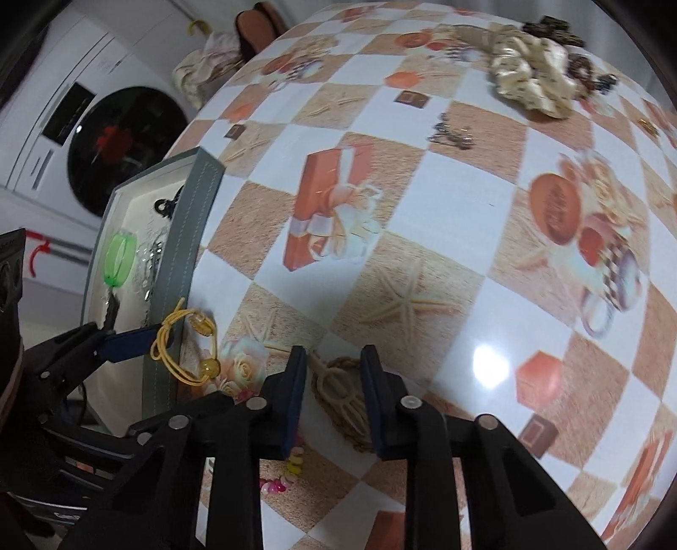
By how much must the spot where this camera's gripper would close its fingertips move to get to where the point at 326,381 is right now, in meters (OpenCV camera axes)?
(-0.004, 0.015, 0.010)

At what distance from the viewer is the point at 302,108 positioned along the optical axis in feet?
0.653

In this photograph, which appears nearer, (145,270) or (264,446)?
(264,446)

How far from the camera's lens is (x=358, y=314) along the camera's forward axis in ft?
0.464

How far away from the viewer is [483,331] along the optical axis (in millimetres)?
116

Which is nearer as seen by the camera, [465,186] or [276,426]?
[276,426]

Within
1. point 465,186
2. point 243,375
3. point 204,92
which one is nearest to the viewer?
point 465,186

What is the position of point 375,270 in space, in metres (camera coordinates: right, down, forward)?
(0.024, -0.010, 0.143)

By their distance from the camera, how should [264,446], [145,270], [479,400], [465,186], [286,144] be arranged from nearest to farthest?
[264,446] → [479,400] → [465,186] → [286,144] → [145,270]

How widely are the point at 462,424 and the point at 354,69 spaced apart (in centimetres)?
29.5

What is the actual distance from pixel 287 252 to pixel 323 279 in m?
0.032

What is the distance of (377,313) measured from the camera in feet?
0.452

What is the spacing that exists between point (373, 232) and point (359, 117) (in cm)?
10.6

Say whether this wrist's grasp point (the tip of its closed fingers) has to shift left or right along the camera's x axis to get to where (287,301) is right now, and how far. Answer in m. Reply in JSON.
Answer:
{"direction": "left", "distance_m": 0.028}

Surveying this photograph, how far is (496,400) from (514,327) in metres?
0.039

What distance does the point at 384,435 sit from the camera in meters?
0.068

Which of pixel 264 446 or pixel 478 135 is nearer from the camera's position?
pixel 264 446

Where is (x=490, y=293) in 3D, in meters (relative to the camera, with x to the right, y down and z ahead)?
(0.083, 0.002, 0.118)

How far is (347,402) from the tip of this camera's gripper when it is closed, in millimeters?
26

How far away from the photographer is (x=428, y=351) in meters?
0.124

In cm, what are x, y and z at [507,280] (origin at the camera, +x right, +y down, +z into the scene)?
(9.4, -0.4, 11.6)

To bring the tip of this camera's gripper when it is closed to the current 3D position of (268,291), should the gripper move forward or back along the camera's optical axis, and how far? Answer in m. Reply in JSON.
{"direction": "forward", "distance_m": 0.036}

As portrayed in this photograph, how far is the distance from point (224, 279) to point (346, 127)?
0.149m

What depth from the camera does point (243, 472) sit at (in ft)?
0.163

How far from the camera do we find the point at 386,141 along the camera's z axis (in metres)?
0.160

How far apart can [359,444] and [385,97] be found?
25.1 cm

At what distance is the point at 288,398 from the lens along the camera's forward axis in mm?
84
